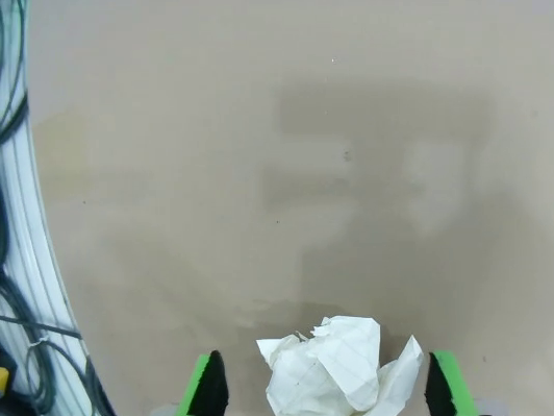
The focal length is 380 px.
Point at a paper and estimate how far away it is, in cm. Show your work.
Pixel: (328, 388)
Edges: (267, 391), (419, 364)
Size in pixels = √((419 - 267)² + (391 - 364)²) = 154 px
Physical size ≈ 5.9 cm
Distance = focal length · physical size / size in pixels = 380 · 5.9 / 154 = 14.6 cm
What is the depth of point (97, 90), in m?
0.136
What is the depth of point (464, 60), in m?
0.121
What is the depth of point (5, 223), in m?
0.320
